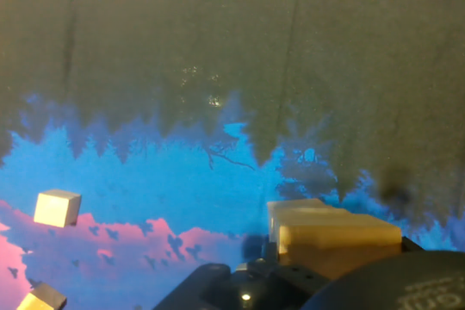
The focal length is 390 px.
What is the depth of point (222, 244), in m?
0.428
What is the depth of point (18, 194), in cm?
41.0
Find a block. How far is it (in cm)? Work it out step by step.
Pixel: (58, 206)
Endpoints: (53, 226), (61, 190)
Apparent span = √((61 − 53)² + (226 − 190)²) = 37 px
Real span ≈ 3.6 cm
Depth = focal length × real span / apparent span = 390 × 3.6 / 37 = 37.9 cm
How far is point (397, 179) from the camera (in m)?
0.439
